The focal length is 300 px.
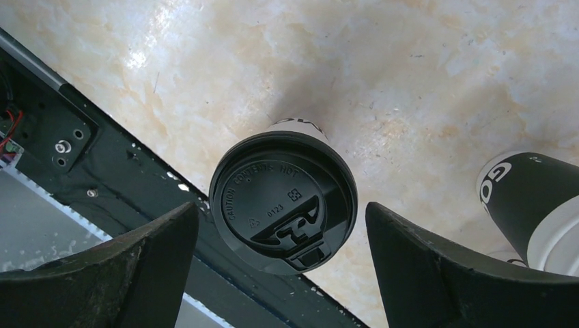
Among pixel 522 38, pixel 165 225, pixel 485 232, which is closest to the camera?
pixel 165 225

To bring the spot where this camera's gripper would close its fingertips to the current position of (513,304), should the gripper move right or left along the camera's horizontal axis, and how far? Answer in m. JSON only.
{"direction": "right", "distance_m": 0.045}

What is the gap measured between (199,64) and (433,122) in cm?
21.1

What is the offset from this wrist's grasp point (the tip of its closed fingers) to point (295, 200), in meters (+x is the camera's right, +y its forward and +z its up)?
(0.007, 0.012, 0.002)

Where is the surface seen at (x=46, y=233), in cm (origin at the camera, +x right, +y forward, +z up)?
(-28.2, 33.9, -7.8)

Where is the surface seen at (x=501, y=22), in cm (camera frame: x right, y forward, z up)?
(16.3, 22.4, 11.0)

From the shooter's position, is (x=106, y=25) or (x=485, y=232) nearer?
(x=106, y=25)

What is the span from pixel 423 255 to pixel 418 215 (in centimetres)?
22.5

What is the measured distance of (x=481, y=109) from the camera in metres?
0.249

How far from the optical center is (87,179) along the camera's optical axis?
1.003ft

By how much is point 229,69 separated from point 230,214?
0.143 meters

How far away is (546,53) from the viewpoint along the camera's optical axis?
229 mm

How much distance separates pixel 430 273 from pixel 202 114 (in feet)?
0.786

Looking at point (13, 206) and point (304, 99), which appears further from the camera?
point (13, 206)

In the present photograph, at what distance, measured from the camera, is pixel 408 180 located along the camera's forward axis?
279 millimetres

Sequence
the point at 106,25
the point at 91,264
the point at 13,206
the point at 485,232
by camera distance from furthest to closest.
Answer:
1. the point at 13,206
2. the point at 485,232
3. the point at 106,25
4. the point at 91,264

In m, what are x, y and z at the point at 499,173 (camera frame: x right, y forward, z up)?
(0.175, 0.244, -0.006)

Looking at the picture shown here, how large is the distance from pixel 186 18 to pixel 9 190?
0.280m

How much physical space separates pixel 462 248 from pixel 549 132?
0.787ft

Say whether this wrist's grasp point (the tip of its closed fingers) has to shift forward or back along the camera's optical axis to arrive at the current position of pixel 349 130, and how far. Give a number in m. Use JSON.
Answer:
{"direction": "forward", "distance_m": 0.118}

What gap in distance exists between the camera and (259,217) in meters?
0.168

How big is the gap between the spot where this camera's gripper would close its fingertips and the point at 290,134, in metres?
0.039

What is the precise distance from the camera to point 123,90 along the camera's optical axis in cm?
27.3

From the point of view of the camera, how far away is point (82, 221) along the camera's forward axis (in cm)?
32.7

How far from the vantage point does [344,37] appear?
239 mm

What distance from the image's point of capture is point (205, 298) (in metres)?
0.353

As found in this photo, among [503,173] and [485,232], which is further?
[485,232]
